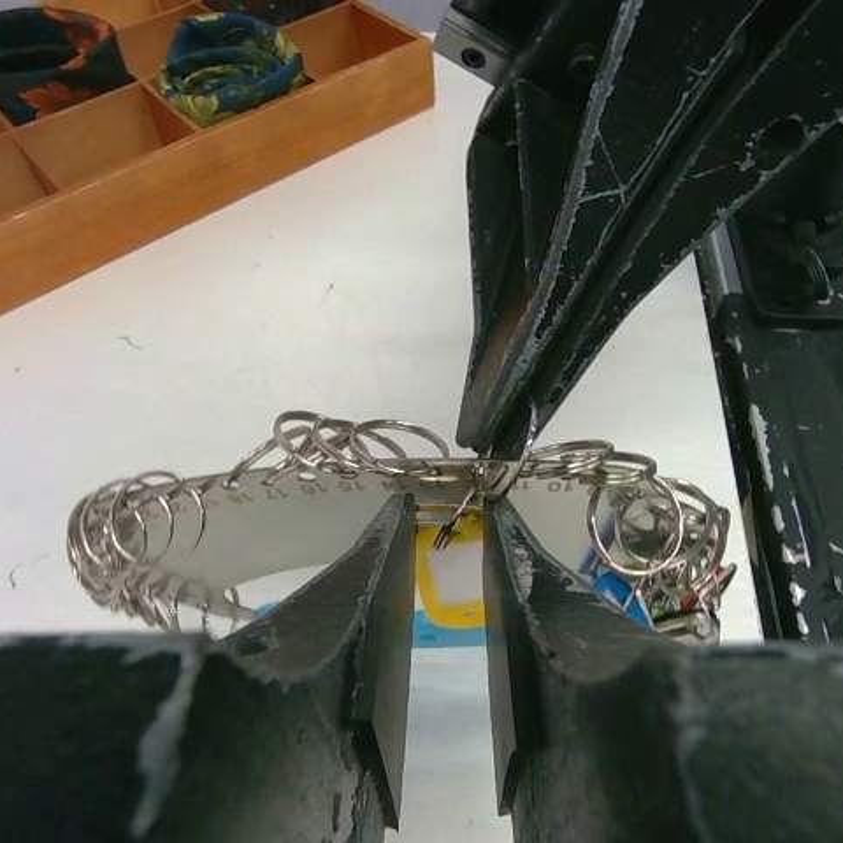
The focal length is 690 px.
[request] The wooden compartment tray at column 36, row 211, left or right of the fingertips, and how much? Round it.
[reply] 22 centimetres left
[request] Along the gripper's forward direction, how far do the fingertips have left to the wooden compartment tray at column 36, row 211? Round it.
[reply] 24 centimetres
